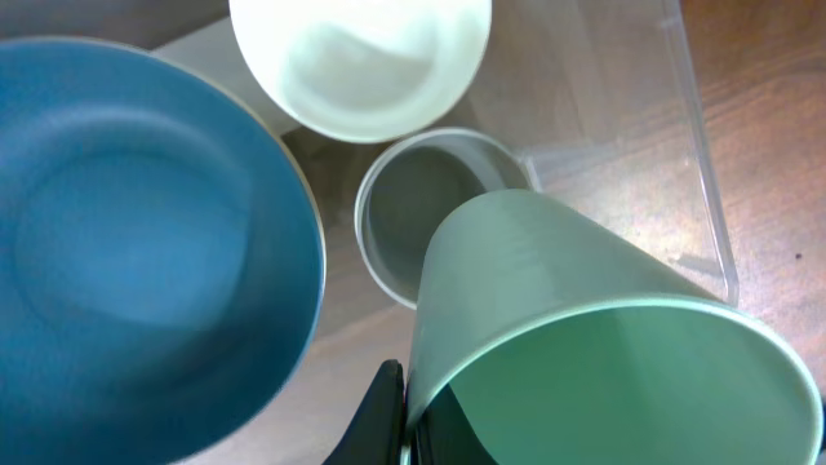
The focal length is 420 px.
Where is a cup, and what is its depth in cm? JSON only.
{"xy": [445, 165], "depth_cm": 27.9}
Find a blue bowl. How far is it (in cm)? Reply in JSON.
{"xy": [161, 244], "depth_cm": 23.9}
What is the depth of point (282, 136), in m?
0.261
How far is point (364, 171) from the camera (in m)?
0.276
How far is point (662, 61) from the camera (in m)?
0.296
